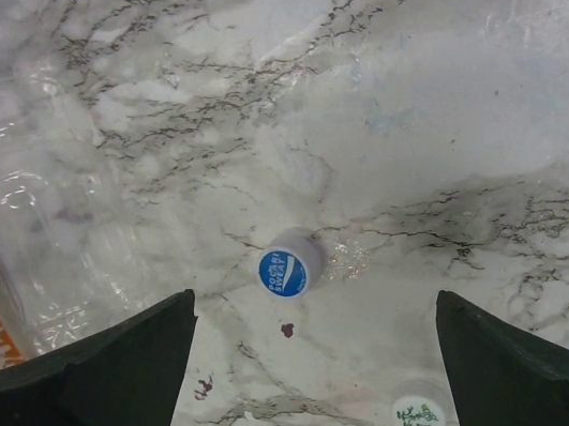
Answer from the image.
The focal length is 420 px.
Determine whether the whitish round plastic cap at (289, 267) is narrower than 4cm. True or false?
true

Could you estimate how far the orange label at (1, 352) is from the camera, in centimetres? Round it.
That's 29cm.

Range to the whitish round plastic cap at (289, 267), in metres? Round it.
0.20m from the camera.

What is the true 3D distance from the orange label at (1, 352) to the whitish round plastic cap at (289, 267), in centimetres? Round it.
~24cm

